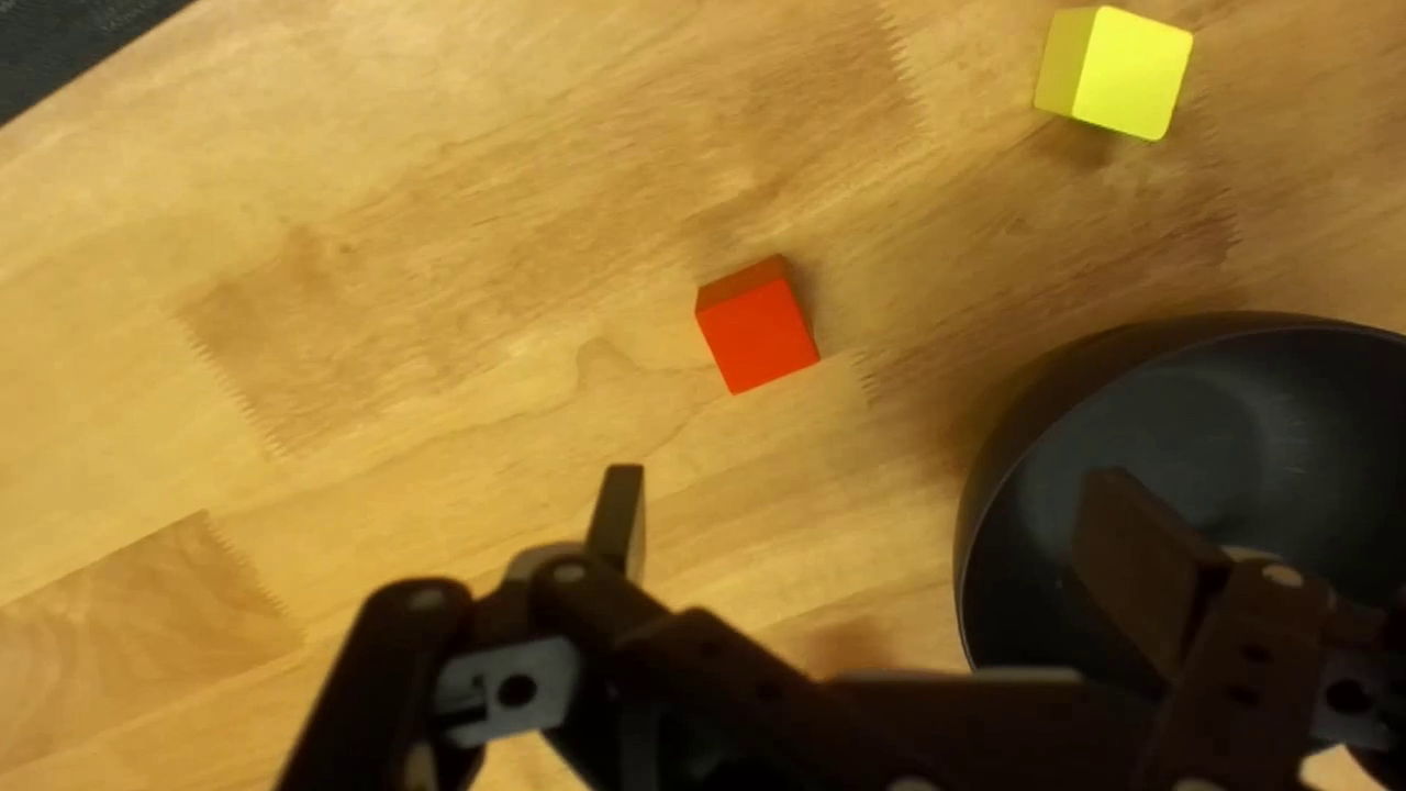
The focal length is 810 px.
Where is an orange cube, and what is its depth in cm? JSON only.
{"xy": [757, 335], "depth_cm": 26.5}
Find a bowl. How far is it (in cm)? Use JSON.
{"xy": [1187, 416], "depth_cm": 29.8}
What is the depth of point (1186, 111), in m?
0.259
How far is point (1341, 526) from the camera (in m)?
0.296
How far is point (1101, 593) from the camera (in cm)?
15.1
